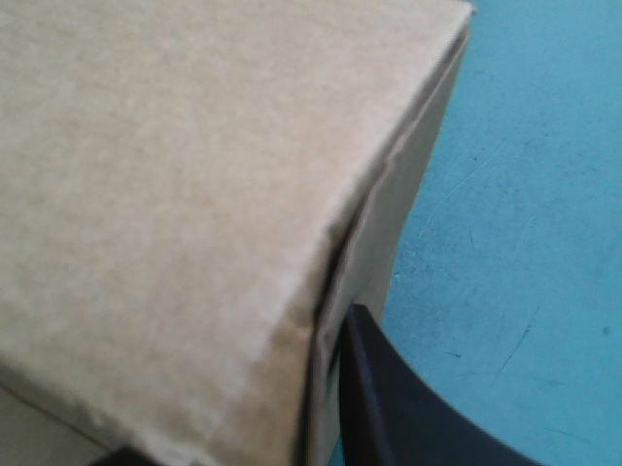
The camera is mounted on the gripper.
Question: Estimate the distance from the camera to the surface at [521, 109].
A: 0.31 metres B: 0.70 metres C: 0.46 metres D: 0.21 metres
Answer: A

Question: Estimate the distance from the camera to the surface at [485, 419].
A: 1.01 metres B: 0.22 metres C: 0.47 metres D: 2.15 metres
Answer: B

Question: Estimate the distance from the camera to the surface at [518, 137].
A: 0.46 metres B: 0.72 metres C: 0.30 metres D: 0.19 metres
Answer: C

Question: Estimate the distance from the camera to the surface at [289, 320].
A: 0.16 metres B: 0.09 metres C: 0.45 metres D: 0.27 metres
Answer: B

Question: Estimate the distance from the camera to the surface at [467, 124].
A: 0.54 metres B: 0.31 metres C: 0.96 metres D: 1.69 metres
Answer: B

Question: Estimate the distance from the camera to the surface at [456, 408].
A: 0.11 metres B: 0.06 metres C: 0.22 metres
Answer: C

